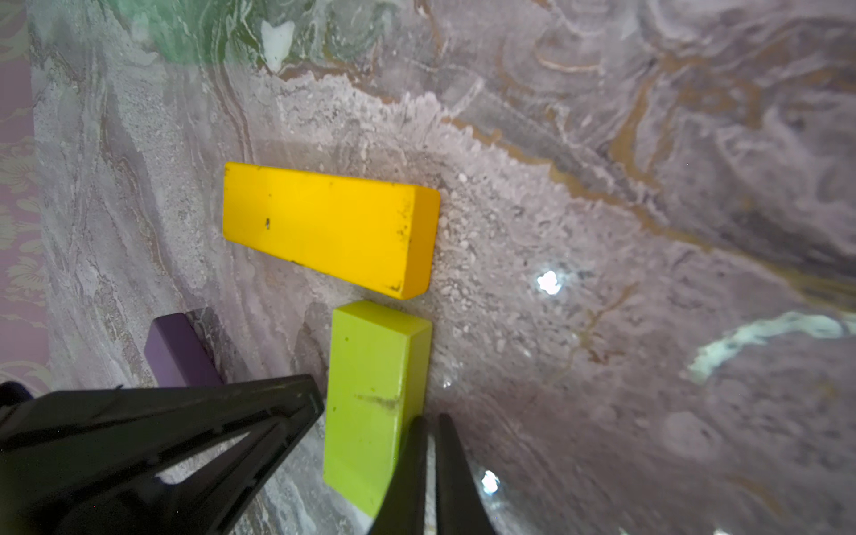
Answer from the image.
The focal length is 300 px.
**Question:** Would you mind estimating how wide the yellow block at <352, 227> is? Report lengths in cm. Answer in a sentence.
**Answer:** A grasp on the yellow block at <352, 227> requires a jaw opening of about 2.8 centimeters.

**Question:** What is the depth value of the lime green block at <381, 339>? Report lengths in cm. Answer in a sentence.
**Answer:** The photo places the lime green block at <381, 339> at a depth of 8.8 centimeters.

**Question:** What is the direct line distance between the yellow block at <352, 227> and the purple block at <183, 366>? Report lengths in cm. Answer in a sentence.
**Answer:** The Euclidean distance from the yellow block at <352, 227> to the purple block at <183, 366> measures 13.9 centimeters.

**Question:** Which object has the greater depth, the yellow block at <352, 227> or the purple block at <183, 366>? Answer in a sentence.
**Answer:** For the yellow block at <352, 227> versus the purple block at <183, 366>, the deeper object is the purple block.

